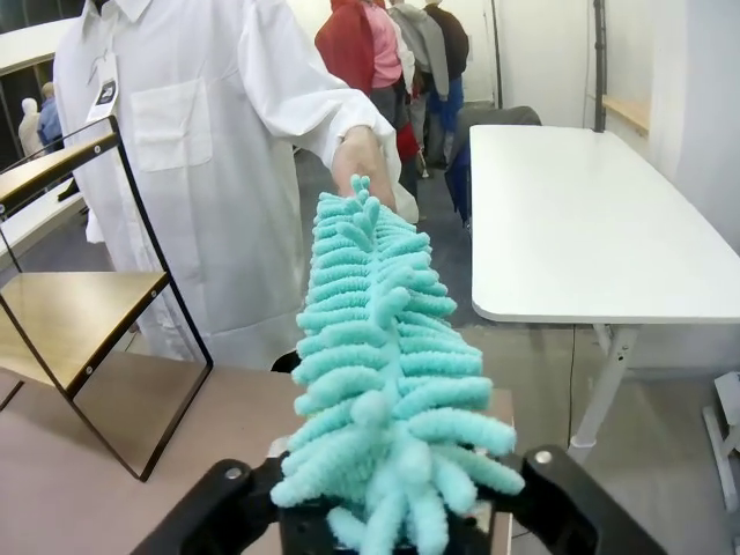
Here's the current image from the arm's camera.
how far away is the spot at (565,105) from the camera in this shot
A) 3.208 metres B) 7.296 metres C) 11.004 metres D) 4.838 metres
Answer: A)
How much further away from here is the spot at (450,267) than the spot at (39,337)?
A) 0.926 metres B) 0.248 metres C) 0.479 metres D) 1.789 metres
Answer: D)
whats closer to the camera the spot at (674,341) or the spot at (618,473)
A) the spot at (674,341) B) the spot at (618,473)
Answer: B)
